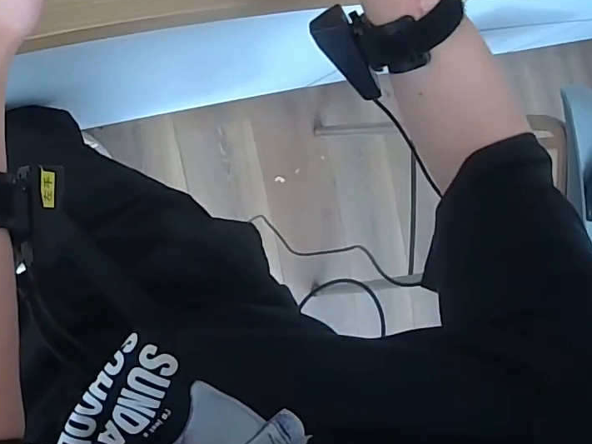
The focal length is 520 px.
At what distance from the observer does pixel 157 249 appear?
47.0 centimetres

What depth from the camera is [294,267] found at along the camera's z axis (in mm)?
1331

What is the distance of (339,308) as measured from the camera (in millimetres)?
1305

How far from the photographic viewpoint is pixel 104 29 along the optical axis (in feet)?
1.158

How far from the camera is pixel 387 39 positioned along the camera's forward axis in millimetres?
320

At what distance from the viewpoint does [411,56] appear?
0.319 m

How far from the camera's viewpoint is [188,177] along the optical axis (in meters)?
1.217

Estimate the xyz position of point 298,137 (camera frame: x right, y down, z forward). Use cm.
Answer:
(0.9, -21.8, 133.3)

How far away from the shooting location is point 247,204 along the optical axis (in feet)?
4.207

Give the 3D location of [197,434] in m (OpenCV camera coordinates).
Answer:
(-0.060, 0.154, 0.345)

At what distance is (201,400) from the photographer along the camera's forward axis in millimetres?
350
